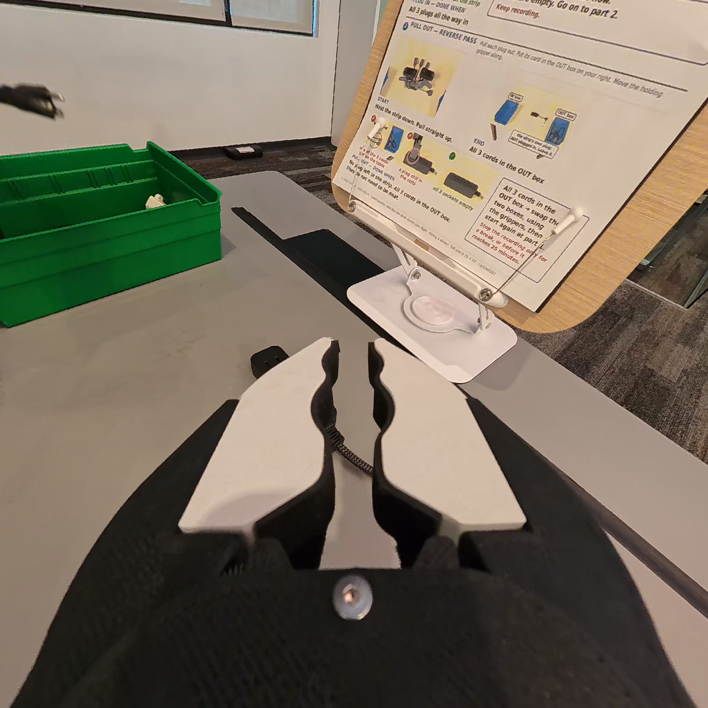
**Which is the more distant of the spot at (521,458) and the spot at (703,399)?**
the spot at (703,399)

**Which is the more distant of the spot at (241,139) and the spot at (337,492)?**
the spot at (241,139)

**Which is the more distant of the spot at (281,215) and the spot at (108,126)?**
the spot at (108,126)

**What is the distance between the camera and the spot at (248,452)? [cm] No need to be exact.**
8 cm

**Calculate the distance from the spot at (703,399) to the spot at (337,492). [cm] No need to be exact.**
201 cm

**dist the spot at (521,458) to the spot at (108,126)? [cm] No need to be exact.**
310 cm

